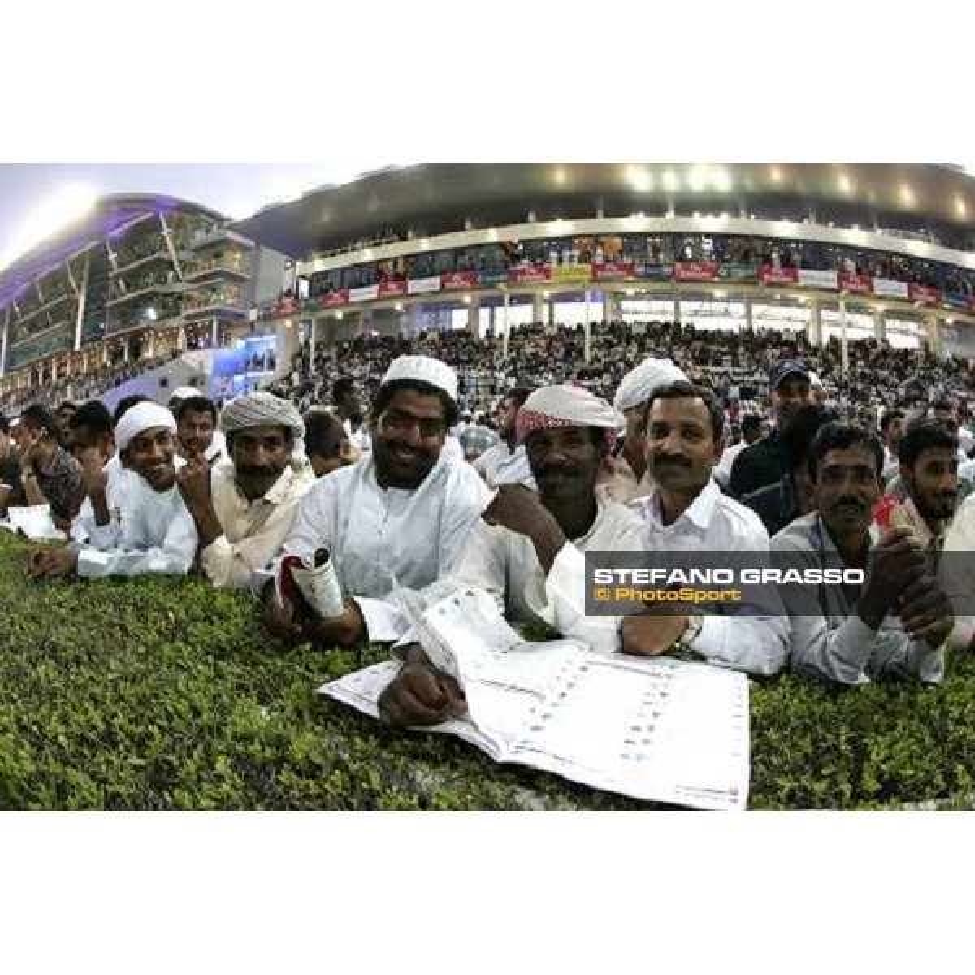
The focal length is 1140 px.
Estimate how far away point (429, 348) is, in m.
2.260
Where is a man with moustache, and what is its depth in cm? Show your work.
Position in the image: (532, 543)
Endpoints: (428, 722), (610, 407)
Size in pixels = √((610 − 428)² + (722 − 407)²) = 364 px
Actual size ≈ 64.8 cm
Depth = focal length × actual size ÷ size in pixels = 1140 × 64.8 ÷ 364 = 202.9 cm
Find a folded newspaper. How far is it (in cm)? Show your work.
Position in the image: (582, 707)
Endpoints: (325, 684), (748, 756)
Size in pixels = √((748 − 325)² + (756 − 684)²) = 429 px
Actual size ≈ 68.3 cm
Depth = focal length × actual size ÷ size in pixels = 1140 × 68.3 ÷ 429 = 181.5 cm
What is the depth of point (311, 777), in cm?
176.6
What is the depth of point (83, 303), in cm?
242.3
